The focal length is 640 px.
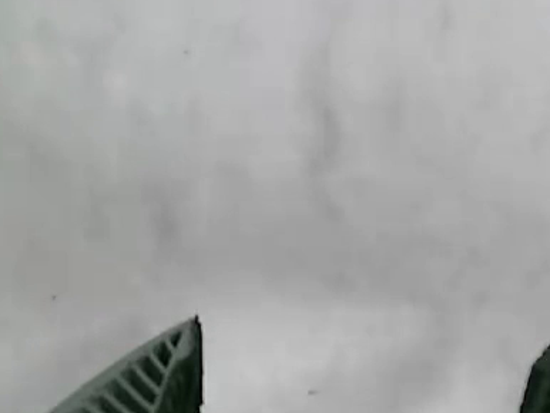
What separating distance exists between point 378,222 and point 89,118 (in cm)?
6.4

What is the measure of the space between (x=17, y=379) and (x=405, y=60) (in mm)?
109

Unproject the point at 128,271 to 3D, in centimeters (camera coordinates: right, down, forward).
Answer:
(-3.2, 1.4, 13.8)

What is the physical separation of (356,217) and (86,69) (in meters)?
0.064

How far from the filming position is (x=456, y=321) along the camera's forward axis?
0.140 m

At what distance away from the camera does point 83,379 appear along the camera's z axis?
0.467 feet

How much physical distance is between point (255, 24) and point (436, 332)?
0.246 ft

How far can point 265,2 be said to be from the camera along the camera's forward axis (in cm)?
12.9

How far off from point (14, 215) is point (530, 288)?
11.1 centimetres

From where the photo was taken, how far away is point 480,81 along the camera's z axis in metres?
0.131

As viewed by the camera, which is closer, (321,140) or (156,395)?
(156,395)

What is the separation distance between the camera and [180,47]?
0.427 feet

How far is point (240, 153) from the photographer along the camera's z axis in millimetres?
134

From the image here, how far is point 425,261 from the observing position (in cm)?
13.8

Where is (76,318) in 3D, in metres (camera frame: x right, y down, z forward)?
(-0.044, 0.025, 0.140)

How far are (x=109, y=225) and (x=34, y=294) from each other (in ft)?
0.076

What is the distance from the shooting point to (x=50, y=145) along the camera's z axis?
13.4cm

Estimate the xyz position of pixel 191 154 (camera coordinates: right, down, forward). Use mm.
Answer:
(-17, -11, 134)

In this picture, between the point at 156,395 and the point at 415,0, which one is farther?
the point at 415,0

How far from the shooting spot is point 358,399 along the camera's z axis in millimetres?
143

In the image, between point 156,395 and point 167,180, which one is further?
point 167,180
